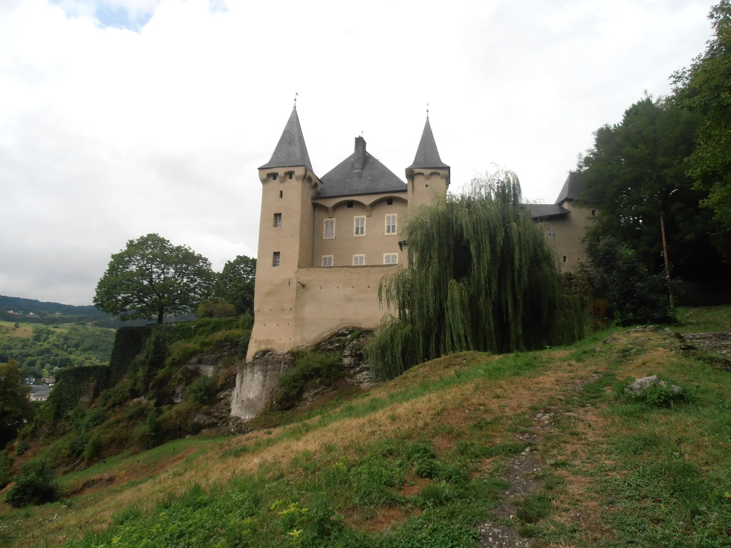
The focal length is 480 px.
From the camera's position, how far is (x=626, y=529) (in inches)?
218

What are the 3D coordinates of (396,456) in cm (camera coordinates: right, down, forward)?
(54, 323, 845)

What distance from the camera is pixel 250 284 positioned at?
4284 cm

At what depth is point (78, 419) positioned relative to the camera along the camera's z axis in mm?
33312

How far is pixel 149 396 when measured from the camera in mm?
30750

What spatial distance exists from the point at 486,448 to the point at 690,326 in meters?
17.3

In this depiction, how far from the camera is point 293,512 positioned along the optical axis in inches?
262

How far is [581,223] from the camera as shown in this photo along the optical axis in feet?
118

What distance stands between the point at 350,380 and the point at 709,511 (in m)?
20.4

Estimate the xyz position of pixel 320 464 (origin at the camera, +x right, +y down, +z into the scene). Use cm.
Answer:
(-82, 350, 882)

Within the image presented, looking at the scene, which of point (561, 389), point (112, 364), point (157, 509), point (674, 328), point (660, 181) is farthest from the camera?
point (112, 364)

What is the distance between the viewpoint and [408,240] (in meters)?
20.0

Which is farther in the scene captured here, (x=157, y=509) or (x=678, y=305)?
(x=678, y=305)

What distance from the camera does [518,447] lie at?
827cm

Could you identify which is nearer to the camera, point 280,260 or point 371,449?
point 371,449

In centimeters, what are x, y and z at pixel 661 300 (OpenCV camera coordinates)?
(1340, 119, 2167)

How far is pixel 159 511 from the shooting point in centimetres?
851

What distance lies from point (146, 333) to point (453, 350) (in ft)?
83.2

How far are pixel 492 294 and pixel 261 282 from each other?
1574 centimetres

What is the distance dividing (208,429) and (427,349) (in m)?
15.3

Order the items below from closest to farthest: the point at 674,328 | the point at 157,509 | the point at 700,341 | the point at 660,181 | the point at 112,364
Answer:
the point at 157,509 < the point at 700,341 < the point at 674,328 < the point at 660,181 < the point at 112,364

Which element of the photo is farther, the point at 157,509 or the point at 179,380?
the point at 179,380

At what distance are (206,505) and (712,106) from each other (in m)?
19.3
